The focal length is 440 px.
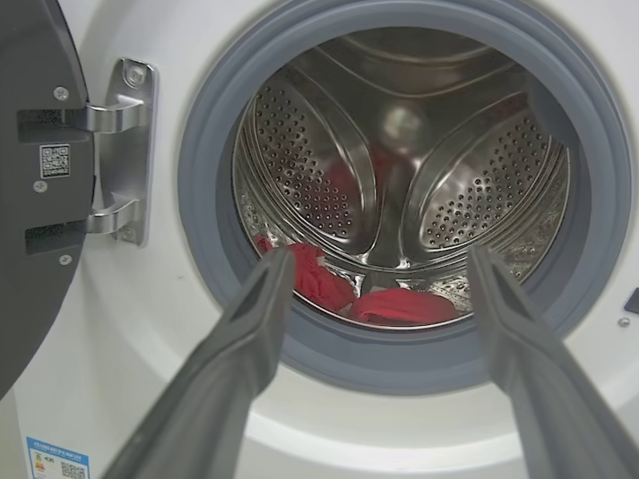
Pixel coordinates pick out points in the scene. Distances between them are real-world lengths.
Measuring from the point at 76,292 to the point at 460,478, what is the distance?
0.380 meters

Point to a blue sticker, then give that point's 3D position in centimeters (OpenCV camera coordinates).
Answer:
(56, 470), at (-27.9, 24.7, 51.2)

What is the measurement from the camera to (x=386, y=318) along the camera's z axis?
0.500m

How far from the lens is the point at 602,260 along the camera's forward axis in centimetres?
30.6

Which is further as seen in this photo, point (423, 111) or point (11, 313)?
point (423, 111)

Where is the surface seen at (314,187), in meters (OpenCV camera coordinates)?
(-0.008, -0.087, 0.750)

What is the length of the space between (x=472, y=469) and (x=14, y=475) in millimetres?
558

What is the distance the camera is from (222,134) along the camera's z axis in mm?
327

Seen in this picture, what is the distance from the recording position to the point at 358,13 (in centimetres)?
27.1

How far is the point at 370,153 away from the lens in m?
0.689

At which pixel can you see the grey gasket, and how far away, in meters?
[611, 192], 0.284 meters

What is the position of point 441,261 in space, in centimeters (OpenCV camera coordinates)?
(21.1, 3.9, 75.1)

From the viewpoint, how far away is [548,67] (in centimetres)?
25.8

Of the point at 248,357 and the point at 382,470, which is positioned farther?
the point at 382,470

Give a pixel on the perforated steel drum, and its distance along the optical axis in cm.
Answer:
[320, 165], 73.0 cm

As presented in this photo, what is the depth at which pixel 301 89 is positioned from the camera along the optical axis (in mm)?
670

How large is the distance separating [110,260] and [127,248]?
1.9cm

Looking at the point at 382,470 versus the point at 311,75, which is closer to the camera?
the point at 382,470

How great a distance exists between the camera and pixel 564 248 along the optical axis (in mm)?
345

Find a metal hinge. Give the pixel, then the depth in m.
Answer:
(128, 151), 0.341 m

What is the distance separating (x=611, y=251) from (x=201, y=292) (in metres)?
0.331
